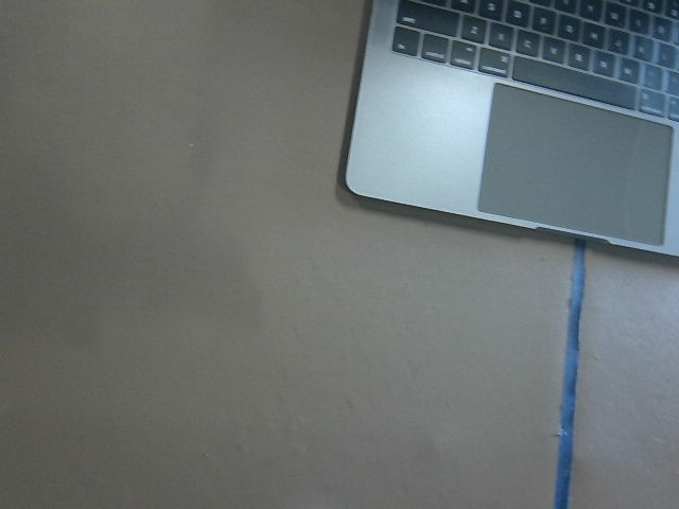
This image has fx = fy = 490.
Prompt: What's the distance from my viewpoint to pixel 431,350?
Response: 306mm

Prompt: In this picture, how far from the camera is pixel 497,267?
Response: 318mm

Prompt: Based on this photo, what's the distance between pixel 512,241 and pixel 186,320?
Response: 209mm

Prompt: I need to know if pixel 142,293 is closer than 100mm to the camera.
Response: No

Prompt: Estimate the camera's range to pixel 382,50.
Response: 308mm

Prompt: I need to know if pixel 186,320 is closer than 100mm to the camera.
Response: No

